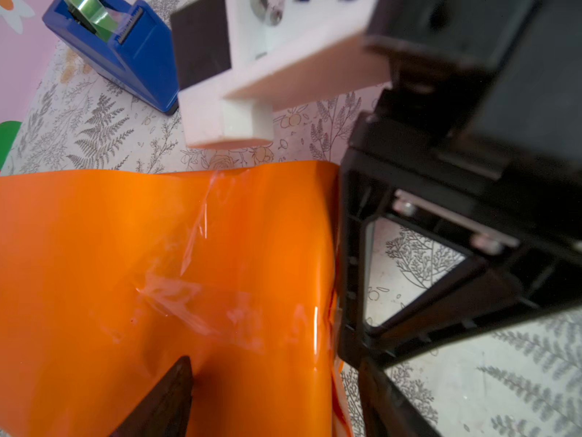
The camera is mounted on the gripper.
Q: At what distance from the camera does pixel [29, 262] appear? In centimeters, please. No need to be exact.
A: 11 cm
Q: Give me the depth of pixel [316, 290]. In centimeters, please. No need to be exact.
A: 8 cm
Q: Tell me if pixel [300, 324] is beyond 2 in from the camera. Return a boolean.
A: True
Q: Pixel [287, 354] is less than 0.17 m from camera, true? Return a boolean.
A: True
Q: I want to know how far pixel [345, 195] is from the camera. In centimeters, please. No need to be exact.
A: 7 cm
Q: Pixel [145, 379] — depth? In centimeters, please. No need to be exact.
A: 10 cm
